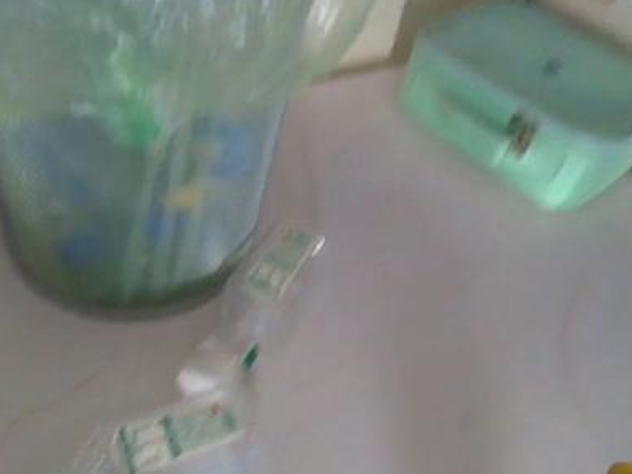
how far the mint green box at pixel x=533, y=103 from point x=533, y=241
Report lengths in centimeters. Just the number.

14.0

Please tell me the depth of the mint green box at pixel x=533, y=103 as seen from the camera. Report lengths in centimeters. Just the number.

66.5

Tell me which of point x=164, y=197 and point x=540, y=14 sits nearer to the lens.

point x=164, y=197

